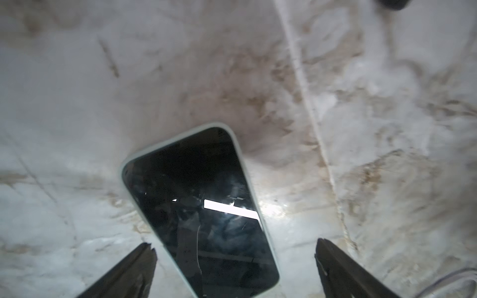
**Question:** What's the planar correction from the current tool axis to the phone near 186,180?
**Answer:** 3.3 cm left; 2.3 cm up

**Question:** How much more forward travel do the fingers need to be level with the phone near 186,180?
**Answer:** 3.0 cm

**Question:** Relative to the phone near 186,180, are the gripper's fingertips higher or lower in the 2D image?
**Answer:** lower

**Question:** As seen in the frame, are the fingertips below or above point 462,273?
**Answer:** above

